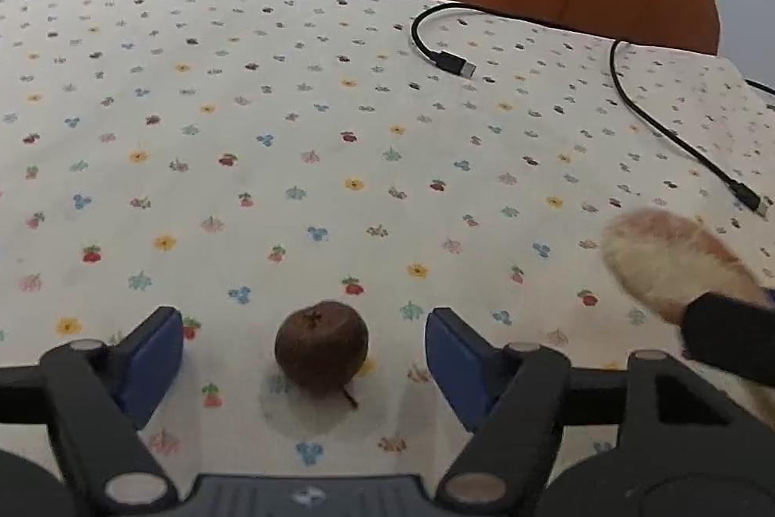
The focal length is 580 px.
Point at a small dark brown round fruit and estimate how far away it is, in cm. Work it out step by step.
Position in the image: (323, 341)
Edge pixels: (291, 381), (353, 308)
Size in pixels = √((353 − 291)² + (381 − 308)²) = 96 px
Real size ≈ 2.6 cm
Depth = focal length × real size / size in pixels = 580 × 2.6 / 96 = 15.7 cm
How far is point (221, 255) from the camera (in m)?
0.19
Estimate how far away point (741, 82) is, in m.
0.42
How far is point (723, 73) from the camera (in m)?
0.43
